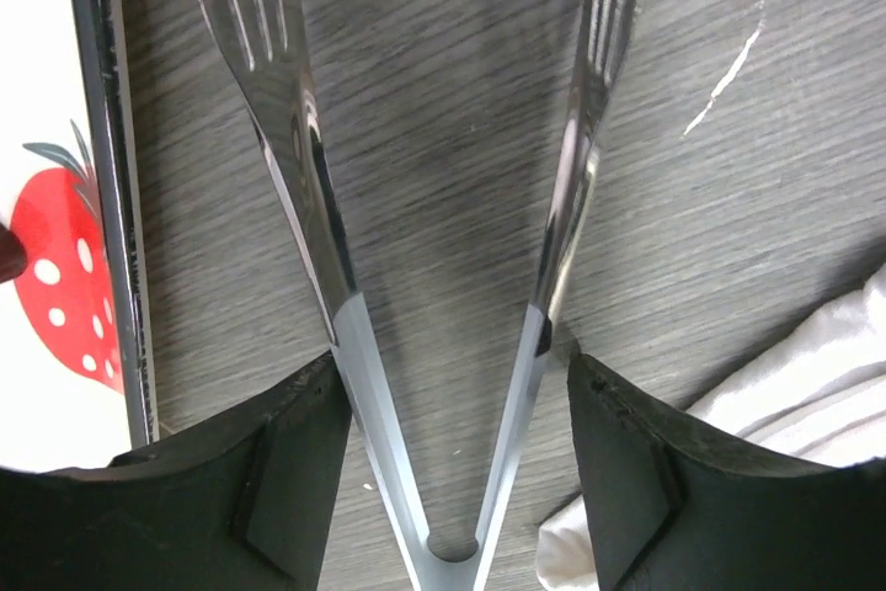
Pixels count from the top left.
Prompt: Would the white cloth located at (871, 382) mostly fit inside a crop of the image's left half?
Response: no

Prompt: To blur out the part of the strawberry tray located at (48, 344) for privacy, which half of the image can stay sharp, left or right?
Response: right

